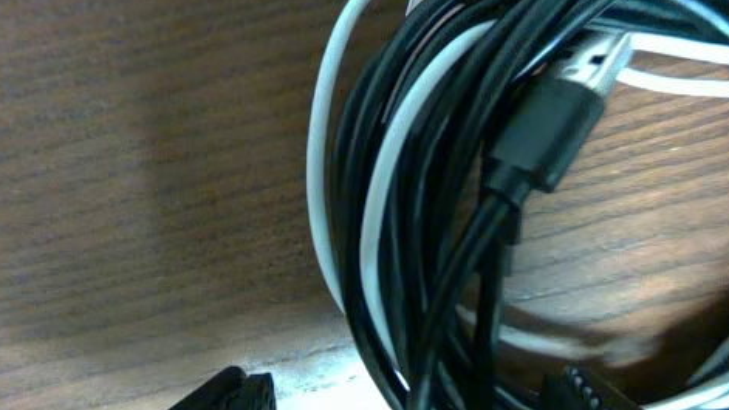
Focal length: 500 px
Input: How distant is the point at x=434, y=6 from the point at x=602, y=293?
A) 1.7 cm
B) 7.9 cm
C) 3.7 cm
Output: B)
Input: Depth comparison between the point at x=602, y=293 and the point at x=415, y=277: which is farther?
A) the point at x=602, y=293
B) the point at x=415, y=277
Output: A)
Input: Tell me the distance from the viewpoint to the point at x=588, y=382.
A) 3.8 cm
B) 8.3 cm
C) 5.6 cm
Output: B)
Input: Estimate the distance that separates the point at x=488, y=0 and the point at x=378, y=211.
A) 4.4 cm
B) 2.6 cm
Output: A)
Input: What is the depth value of the point at x=488, y=0?
A) 32.3 cm
B) 9.2 cm
C) 17.2 cm
Output: B)
